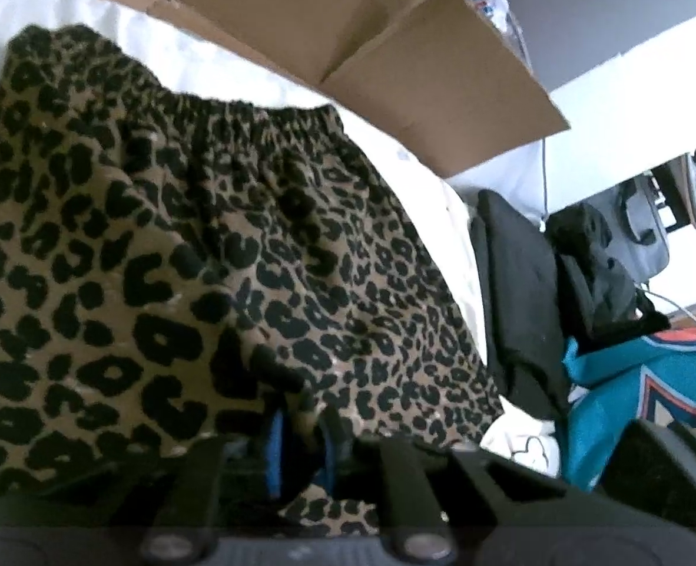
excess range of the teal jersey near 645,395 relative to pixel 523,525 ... 39 centimetres
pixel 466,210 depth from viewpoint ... 56 centimetres
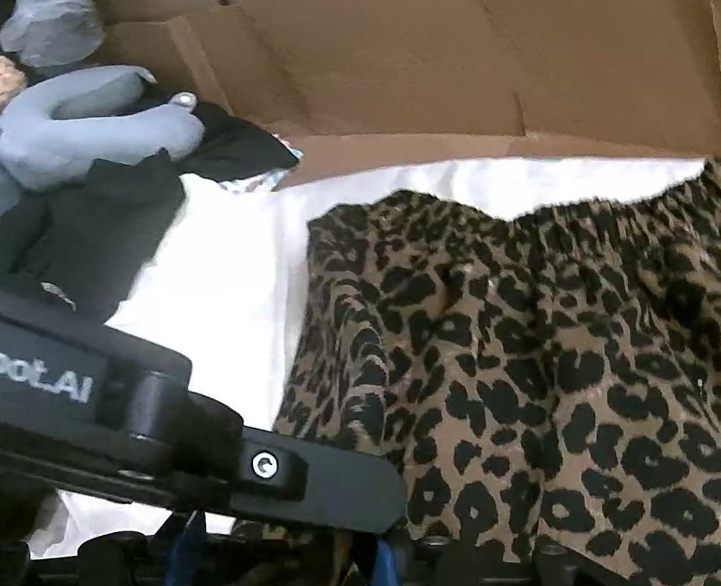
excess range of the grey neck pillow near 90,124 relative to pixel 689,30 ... 21 centimetres
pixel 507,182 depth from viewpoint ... 45 centimetres
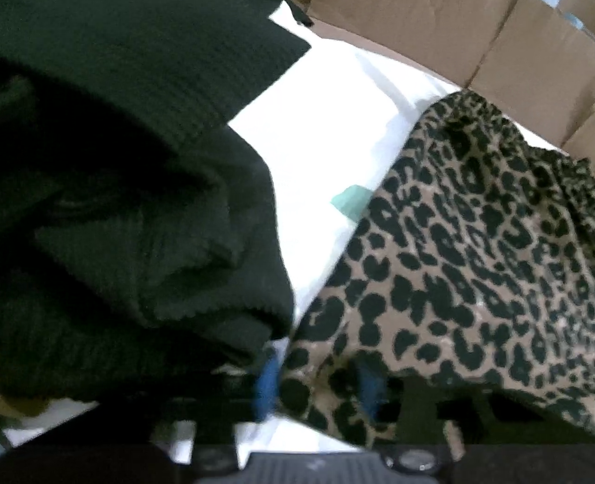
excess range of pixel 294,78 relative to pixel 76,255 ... 21 centimetres
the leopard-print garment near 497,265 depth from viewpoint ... 22 centimetres
